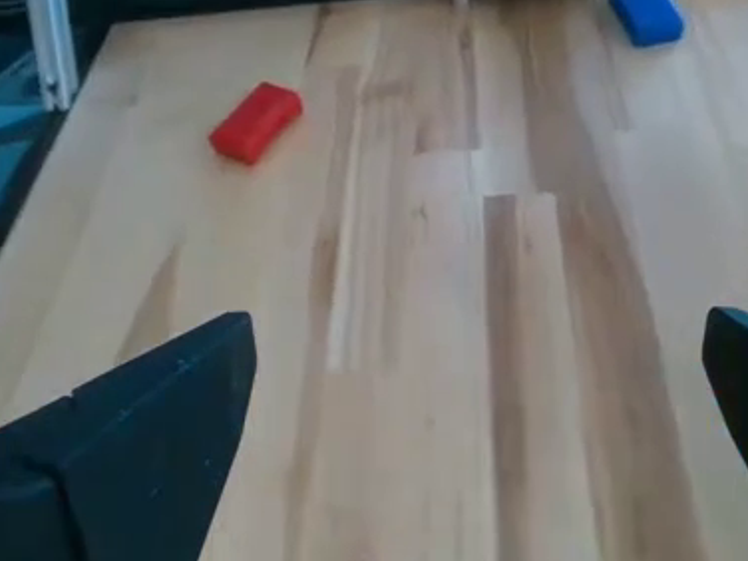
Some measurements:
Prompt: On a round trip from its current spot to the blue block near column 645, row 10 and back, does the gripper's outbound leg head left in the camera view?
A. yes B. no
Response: B.

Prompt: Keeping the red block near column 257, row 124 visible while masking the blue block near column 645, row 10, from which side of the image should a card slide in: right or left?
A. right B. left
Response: A.

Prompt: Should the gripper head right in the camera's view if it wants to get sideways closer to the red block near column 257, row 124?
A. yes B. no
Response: B.

